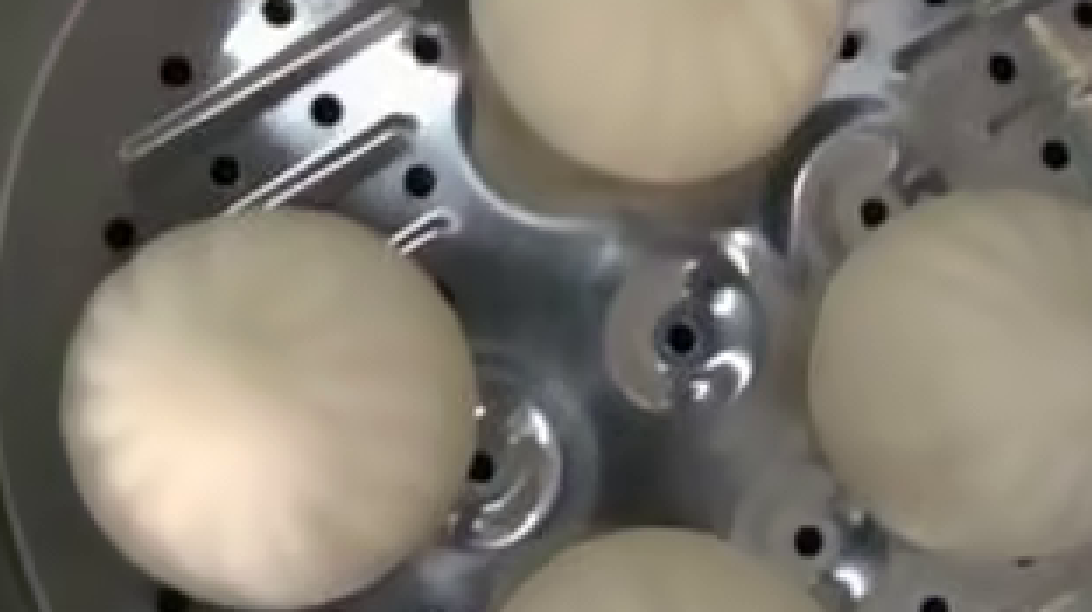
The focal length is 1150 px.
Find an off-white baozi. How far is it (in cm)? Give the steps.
Pixel: (267, 389)
Edges: (70, 460), (470, 360)
Apparent size = sqrt((470 - 70)**2 + (460 - 360)**2) = 412 px
Physical size ~ 7.2 cm
Depth = focal length * physical size / apparent size = 1150 * 7.2 / 412 = 20.1 cm
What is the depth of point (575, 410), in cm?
24.3
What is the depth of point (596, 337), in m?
0.24
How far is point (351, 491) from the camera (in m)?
0.20
